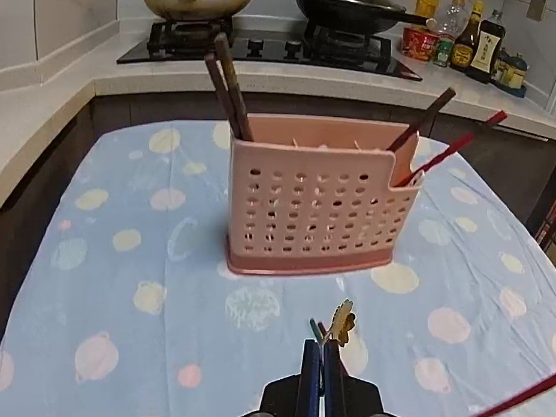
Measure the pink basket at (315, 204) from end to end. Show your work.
Real size ≈ 15.9 cm
Endpoints: (320, 273), (327, 117)
Apparent size = √((327 − 320)² + (273 − 117)²) = 156 px
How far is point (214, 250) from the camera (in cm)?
38.0
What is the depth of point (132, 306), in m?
0.308
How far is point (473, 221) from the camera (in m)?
0.516
